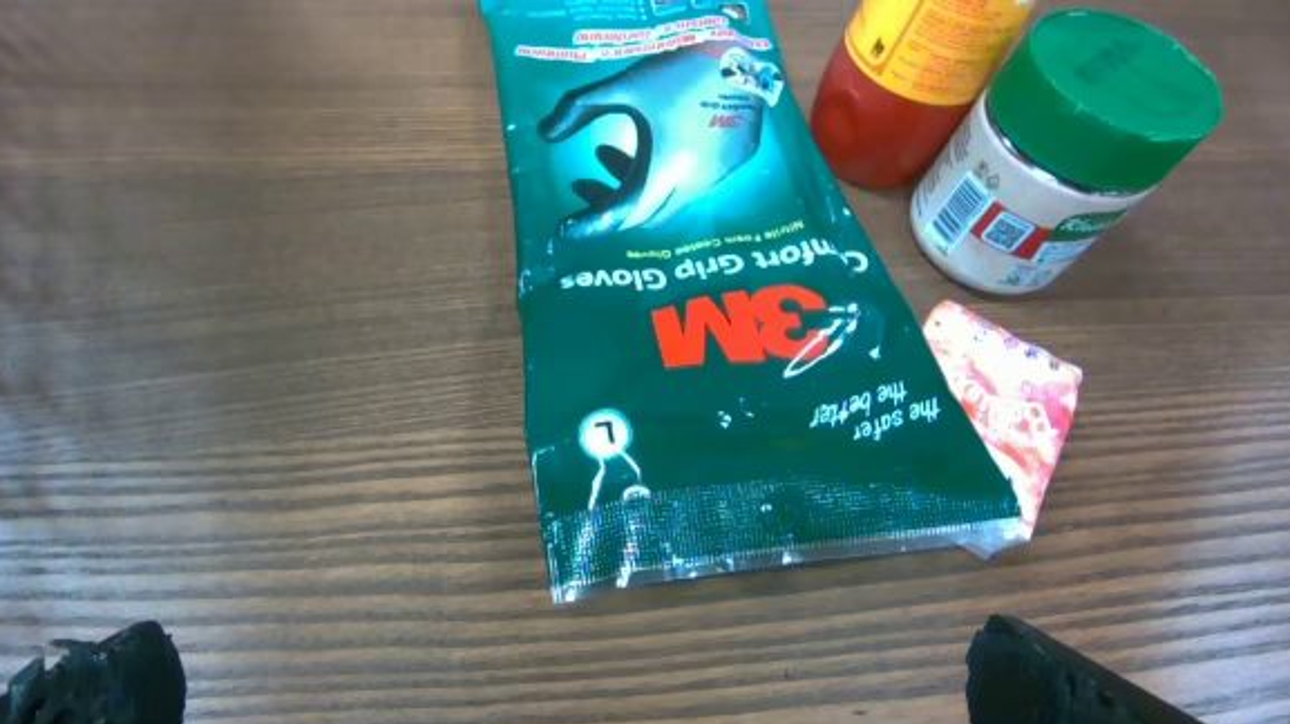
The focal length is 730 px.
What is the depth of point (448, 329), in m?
0.26
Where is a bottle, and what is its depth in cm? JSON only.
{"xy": [1098, 108], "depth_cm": 23.0}
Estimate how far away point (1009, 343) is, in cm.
24.9
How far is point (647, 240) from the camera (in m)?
0.26
